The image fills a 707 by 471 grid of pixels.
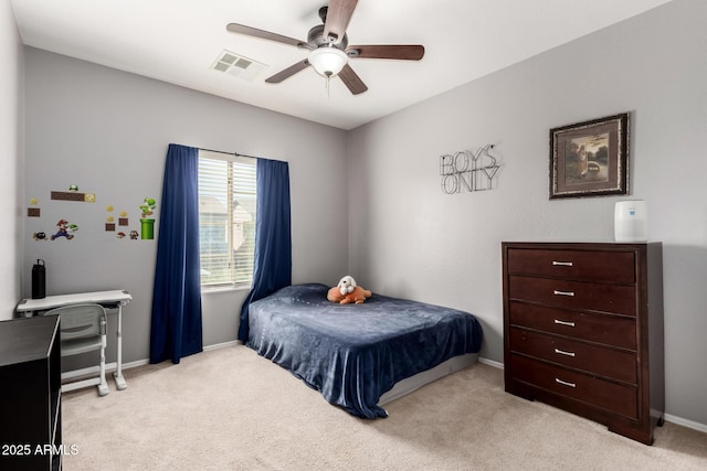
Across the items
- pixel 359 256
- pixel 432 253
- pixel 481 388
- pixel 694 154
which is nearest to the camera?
pixel 694 154

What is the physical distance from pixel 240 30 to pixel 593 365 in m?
2.97

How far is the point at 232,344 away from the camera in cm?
381

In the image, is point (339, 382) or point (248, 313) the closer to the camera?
point (339, 382)

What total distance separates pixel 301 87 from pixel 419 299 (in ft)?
8.39

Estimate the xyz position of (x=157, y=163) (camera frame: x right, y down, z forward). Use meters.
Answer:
(-1.87, -0.68, 3.34)

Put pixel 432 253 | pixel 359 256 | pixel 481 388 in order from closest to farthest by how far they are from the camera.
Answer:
pixel 481 388 < pixel 432 253 < pixel 359 256

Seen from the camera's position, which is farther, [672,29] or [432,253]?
[432,253]

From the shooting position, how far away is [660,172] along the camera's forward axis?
229 cm

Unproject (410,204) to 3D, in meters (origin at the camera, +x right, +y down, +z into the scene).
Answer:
(0.65, -0.35, 3.99)

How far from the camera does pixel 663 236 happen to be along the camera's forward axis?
2.28 m

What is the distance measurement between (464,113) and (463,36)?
0.90m

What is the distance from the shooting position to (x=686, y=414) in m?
2.21

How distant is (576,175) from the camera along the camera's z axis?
266 cm

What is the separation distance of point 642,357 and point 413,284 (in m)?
2.19

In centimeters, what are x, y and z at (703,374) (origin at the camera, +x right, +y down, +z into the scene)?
(215, 85, 215)

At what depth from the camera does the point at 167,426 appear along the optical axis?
2.23m

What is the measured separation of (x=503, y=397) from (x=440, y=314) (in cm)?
83

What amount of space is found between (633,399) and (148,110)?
4330 millimetres

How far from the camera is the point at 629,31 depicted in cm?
241

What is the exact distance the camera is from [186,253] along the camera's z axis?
3439 millimetres

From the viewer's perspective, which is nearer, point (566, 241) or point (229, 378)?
point (566, 241)

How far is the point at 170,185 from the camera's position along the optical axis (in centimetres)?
334
